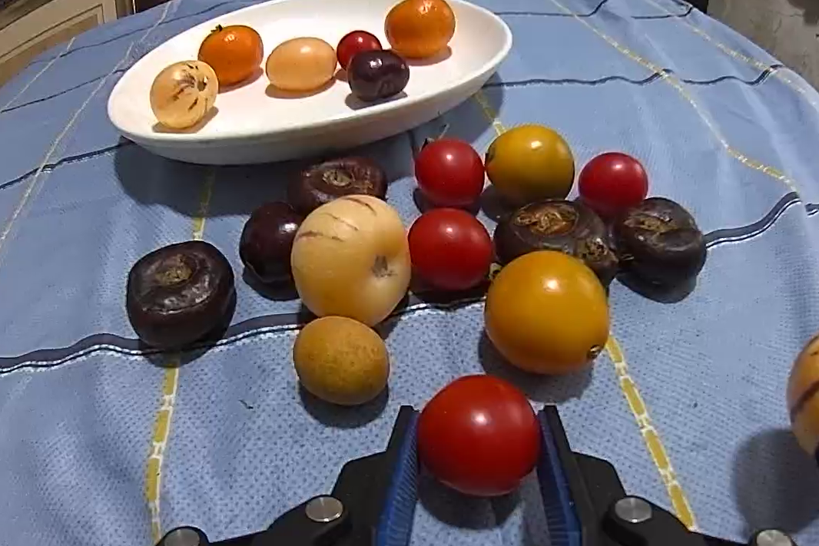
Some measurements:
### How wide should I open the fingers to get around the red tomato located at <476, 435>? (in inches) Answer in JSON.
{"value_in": 1.1}

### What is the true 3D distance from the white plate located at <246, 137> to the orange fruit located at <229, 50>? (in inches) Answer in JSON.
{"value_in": 5.1}

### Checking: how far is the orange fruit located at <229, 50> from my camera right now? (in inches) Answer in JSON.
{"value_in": 9.3}

